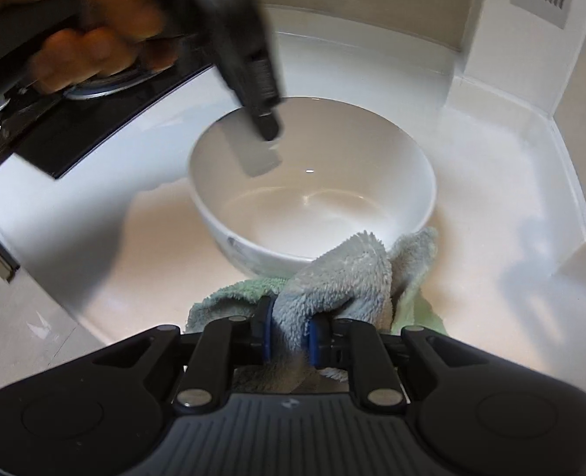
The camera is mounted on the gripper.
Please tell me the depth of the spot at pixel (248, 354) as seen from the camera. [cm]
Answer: approximately 9 centimetres
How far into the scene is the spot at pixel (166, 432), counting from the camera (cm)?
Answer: approximately 4 centimetres
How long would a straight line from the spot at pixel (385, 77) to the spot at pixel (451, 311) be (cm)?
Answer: approximately 40 centimetres
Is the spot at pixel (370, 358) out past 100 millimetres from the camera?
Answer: no
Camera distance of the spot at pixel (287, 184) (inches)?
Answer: approximately 8 inches
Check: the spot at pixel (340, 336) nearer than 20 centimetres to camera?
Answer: yes
